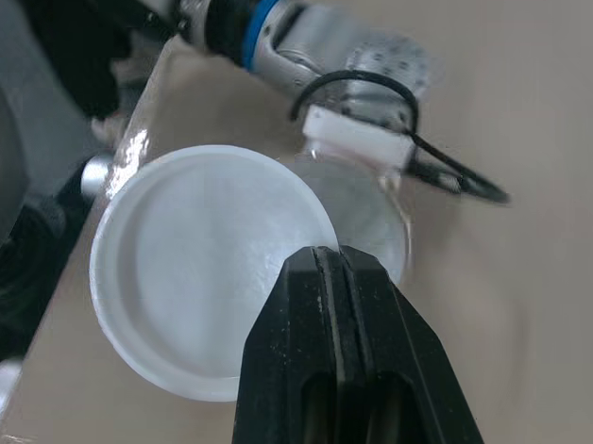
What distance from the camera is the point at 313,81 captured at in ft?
0.805

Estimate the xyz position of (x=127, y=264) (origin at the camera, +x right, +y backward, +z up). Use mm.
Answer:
(-49, -106, -12)

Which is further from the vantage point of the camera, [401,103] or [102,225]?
[401,103]

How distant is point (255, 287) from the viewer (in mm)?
109

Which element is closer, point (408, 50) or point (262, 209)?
point (262, 209)

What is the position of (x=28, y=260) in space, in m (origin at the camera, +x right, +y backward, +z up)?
(-0.246, -0.337, -0.035)

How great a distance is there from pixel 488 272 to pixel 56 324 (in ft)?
1.002

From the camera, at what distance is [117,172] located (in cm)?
29.7

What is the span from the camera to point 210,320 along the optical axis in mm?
108

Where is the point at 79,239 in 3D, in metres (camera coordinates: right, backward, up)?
(-0.161, -0.273, -0.013)

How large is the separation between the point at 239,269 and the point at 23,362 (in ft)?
0.705

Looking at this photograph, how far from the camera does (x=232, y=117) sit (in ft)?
1.043

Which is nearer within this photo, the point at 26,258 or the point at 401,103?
the point at 401,103

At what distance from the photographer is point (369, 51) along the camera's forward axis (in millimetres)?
242

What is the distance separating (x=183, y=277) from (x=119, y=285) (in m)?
0.018

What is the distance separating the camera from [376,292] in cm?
6.8

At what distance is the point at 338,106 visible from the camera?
9.36 inches

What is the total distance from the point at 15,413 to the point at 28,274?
154 millimetres

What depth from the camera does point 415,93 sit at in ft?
0.789

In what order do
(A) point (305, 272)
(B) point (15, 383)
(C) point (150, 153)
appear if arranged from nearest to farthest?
(A) point (305, 272) < (B) point (15, 383) < (C) point (150, 153)

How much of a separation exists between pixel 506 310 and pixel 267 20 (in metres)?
0.263

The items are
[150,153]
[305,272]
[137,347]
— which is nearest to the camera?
[305,272]

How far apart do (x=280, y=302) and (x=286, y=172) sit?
0.045 meters
